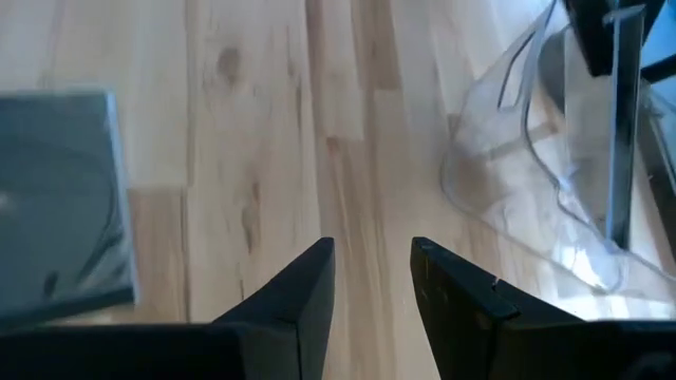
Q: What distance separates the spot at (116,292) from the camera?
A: 8.2 inches
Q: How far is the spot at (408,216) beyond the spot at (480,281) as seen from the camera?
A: 8.4 inches
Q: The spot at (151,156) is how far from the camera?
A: 9.2 inches
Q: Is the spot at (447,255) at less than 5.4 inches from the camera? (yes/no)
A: yes
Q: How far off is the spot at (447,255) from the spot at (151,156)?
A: 8.6 inches
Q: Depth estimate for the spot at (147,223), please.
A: 8.8 inches
